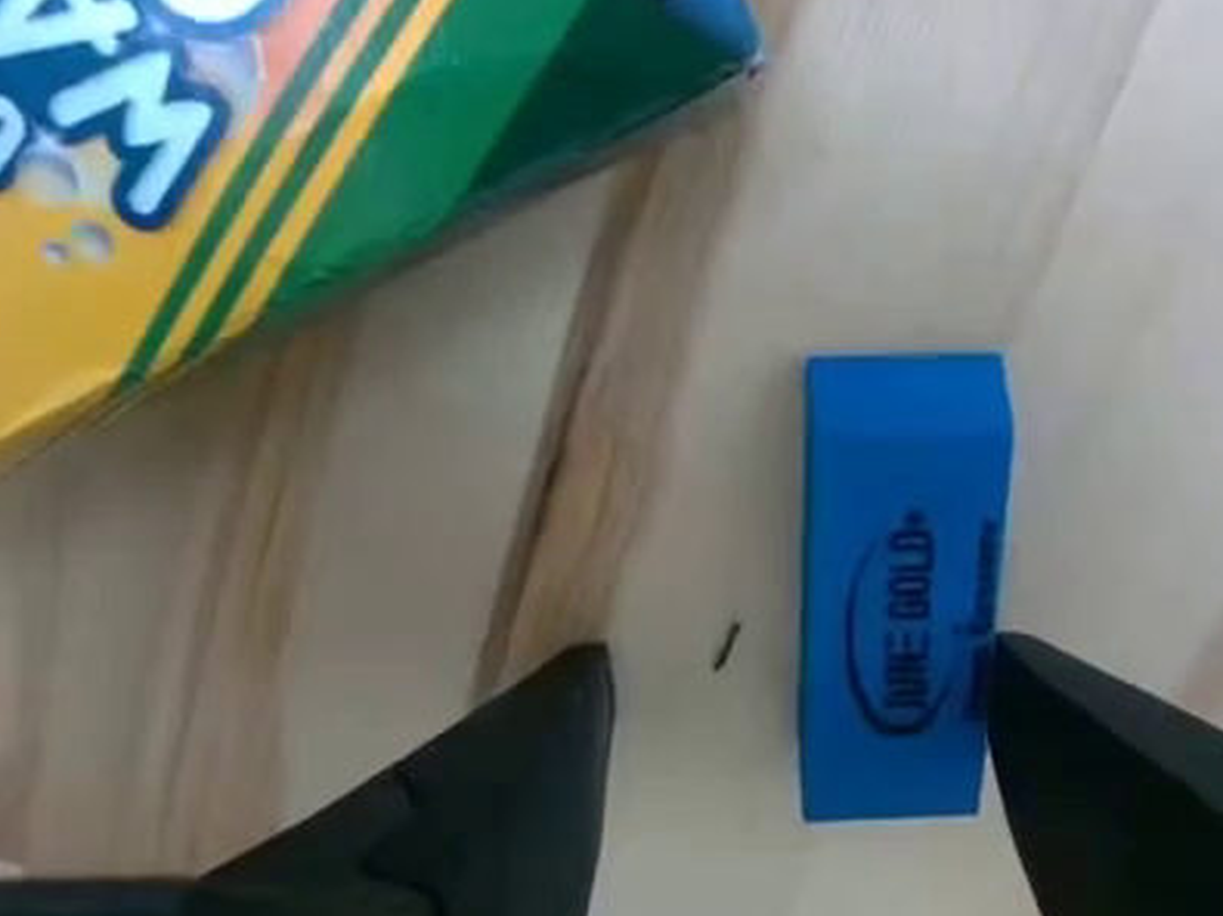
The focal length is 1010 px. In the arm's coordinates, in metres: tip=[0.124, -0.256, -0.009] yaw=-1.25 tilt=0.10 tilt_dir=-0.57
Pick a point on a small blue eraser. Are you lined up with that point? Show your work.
Small blue eraser: at (905, 586)
Where the gripper would land: (793, 683)
Error right in the image: about 0.011 m
Error up in the image: about 0.012 m
Image right, in the arm's axes = (cos(yaw), sin(yaw)) = (cos(-1.25), sin(-1.25)) = (0.315, -0.949)
Image up, in the arm's axes = (-sin(yaw), cos(yaw)) = (0.949, 0.315)
Move = error right * image right + error up * image up = 0.011 * (0.315, -0.949) + 0.012 * (0.949, 0.315) = (0.015, -0.007) m
Target = tip + move = (0.124, -0.256) + (0.015, -0.007) = (0.139, -0.263) m
Distance to move = sqrt(0.015^2 + (-0.007)^2) = 0.017 m
Lined up (within 0.02 m)? 0.017 < 0.02, so yes
